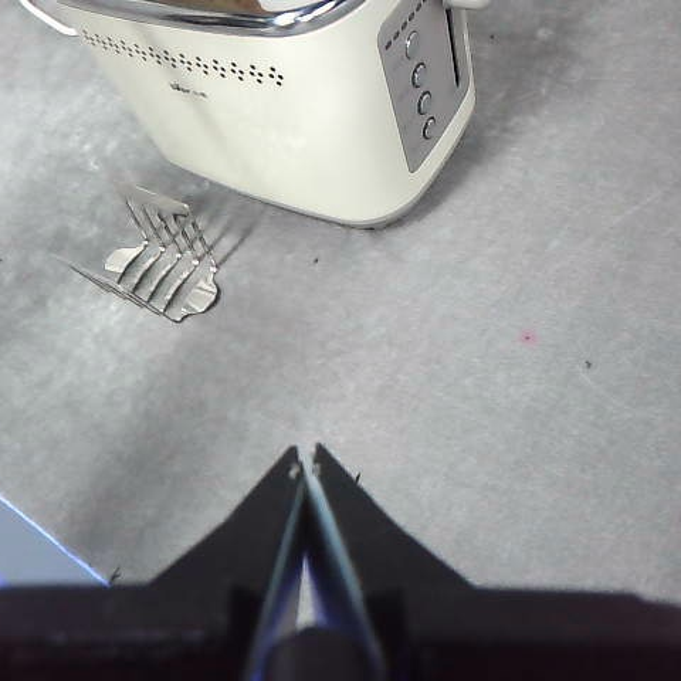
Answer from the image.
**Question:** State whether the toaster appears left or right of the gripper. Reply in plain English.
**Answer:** Looks like right.

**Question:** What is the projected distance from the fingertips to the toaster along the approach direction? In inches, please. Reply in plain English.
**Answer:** 10.7 inches along the approach axis.

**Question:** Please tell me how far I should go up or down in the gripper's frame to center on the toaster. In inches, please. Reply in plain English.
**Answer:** 2.5 inches up relative to the gripper axis.

